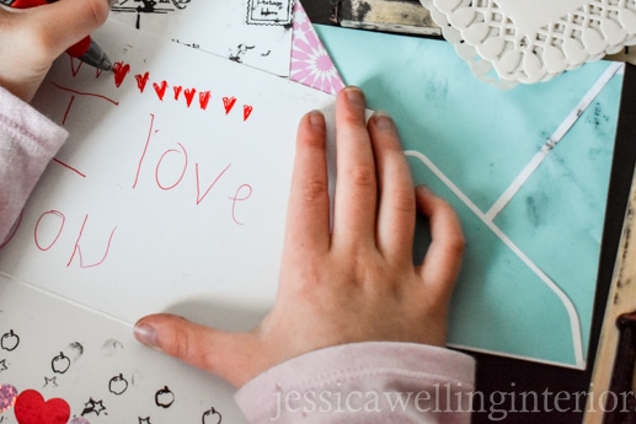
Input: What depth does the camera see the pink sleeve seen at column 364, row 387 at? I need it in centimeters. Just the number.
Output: 37.9
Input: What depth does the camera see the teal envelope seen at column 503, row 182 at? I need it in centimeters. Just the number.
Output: 42.3
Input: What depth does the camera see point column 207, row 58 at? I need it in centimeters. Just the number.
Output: 43.5
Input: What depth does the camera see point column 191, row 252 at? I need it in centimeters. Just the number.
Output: 42.1
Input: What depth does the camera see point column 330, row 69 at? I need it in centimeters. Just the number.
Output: 43.1
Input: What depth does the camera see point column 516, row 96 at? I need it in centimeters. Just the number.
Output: 42.5
